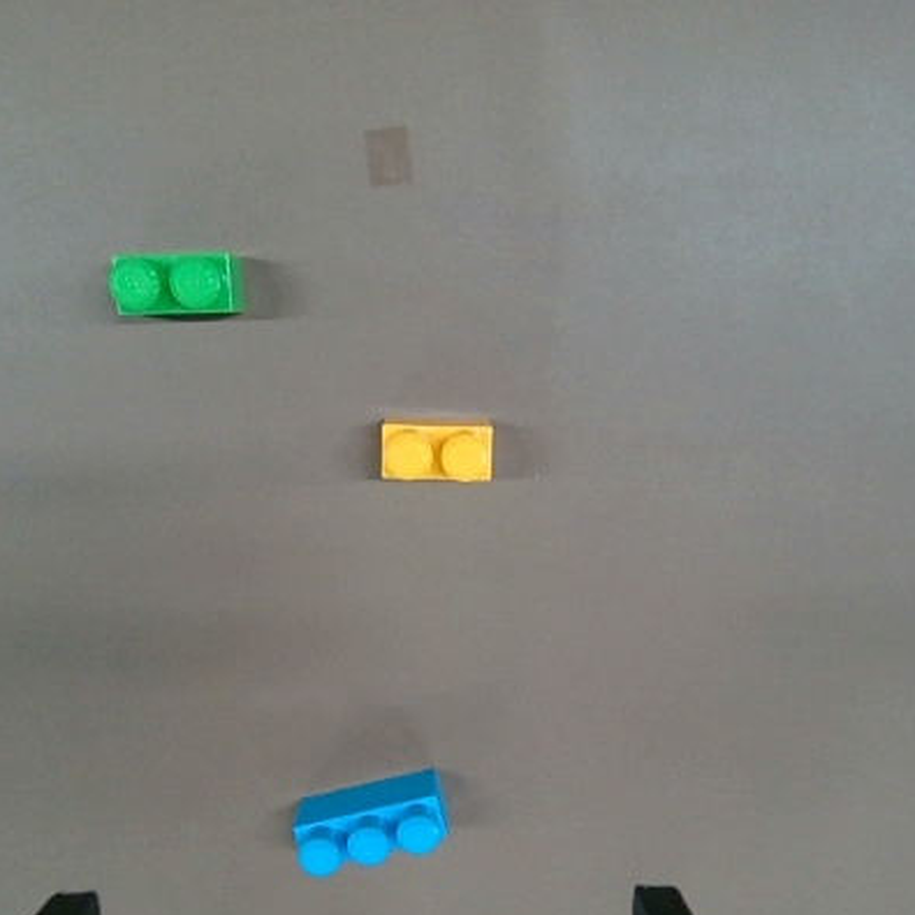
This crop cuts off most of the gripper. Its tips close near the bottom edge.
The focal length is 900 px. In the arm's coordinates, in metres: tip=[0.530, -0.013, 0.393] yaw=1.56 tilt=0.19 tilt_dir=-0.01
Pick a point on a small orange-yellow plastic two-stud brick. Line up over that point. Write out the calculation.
Small orange-yellow plastic two-stud brick: at (418, 450)
Spot straight below the gripper: (411, 484)
Error right in the image ~ 0.006 m
Error up in the image ~ 0.028 m
Image right, in the arm's axes = (cos(yaw), sin(yaw)) = (cos(1.56), sin(1.56)) = (0.011, 1.000)
Image up, in the arm's axes = (-sin(yaw), cos(yaw)) = (-1.000, 0.011)
Move = error right * image right + error up * image up = 0.006 * (0.011, 1.000) + 0.028 * (-1.000, 0.011) = (-0.028, 0.006) m
New position = tip + move = (0.530, -0.013) + (-0.028, 0.006) = (0.502, -0.007) m
Length of the move = sqrt((-0.028)**2 + 0.006**2) = 0.029 m
Already lined up (within 0.02 m)? 0.029 >= 0.02, so no
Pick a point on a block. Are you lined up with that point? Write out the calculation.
Block: at (357, 823)
Spot straight below the gripper: (411, 484)
Error right in the image ~ -0.039 m
Error up in the image ~ -0.209 m
Image right, in the arm's axes = (cos(yaw), sin(yaw)) = (cos(1.56), sin(1.56)) = (0.011, 1.000)
Image up, in the arm's axes = (-sin(yaw), cos(yaw)) = (-1.000, 0.011)
Move = error right * image right + error up * image up = -0.039 * (0.011, 1.000) + (-0.209) * (-1.000, 0.011) = (0.209, -0.041) m
New position = tip + move = (0.530, -0.013) + (0.209, -0.041) = (0.739, -0.054) m
Length of the move = sqrt(0.209**2 + (-0.041)**2) = 0.213 m
Lined up (within 0.02 m)? 0.213 >= 0.02, so no
